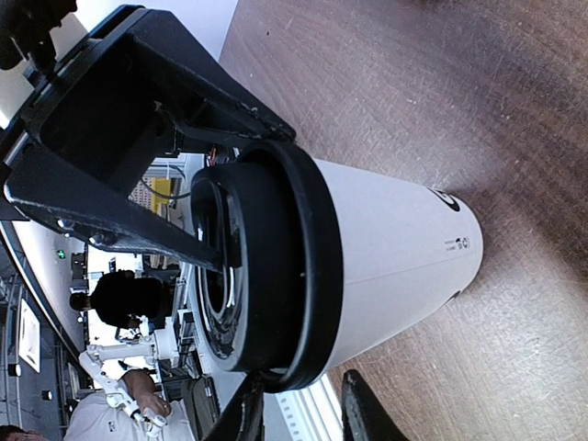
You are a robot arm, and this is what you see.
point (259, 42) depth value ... 38 cm
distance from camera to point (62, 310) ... 394 cm
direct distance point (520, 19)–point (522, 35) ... 1 cm
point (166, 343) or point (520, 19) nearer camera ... point (520, 19)
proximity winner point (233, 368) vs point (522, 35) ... point (233, 368)
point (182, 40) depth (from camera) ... 10 cm
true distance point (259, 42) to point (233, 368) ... 41 cm
